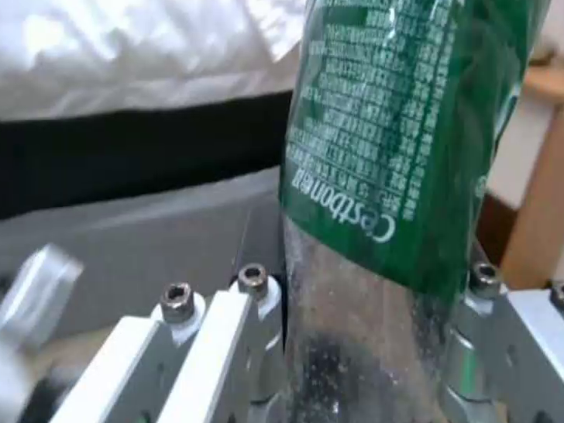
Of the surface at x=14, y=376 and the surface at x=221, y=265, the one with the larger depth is the surface at x=221, y=265.
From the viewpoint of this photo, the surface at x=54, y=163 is 63.1 cm away.
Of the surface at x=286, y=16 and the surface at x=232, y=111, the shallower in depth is the surface at x=286, y=16.
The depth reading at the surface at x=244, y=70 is 71.3 cm.
